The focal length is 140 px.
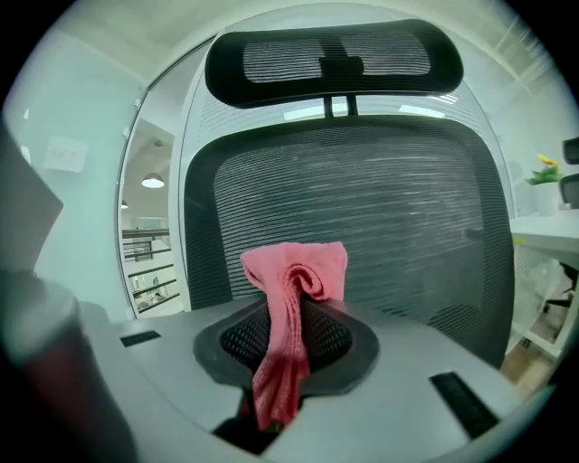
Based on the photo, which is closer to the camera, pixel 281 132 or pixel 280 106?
pixel 281 132

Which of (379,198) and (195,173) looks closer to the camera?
(379,198)

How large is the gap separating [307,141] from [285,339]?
0.233 metres

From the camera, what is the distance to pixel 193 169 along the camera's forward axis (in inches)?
7.55

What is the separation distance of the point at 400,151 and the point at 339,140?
9.1cm

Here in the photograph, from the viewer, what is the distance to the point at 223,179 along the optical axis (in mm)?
200

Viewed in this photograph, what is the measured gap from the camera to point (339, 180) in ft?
0.539

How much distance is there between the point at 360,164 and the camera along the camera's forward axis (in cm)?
16.1

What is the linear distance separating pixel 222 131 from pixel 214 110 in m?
0.113

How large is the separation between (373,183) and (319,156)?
0.260ft

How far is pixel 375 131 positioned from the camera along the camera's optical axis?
0.512 feet

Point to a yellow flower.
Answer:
[545,161]

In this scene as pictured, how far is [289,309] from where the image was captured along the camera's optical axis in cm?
9.5

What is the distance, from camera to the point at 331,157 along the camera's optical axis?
0.170 metres

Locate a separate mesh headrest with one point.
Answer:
[335, 59]

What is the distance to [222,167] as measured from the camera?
0.670 feet

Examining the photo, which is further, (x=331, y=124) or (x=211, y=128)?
(x=211, y=128)

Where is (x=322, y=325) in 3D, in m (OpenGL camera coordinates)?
(0.020, -0.063, -0.075)

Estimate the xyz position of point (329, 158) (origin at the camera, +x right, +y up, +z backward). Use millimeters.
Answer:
(53, 94, -170)
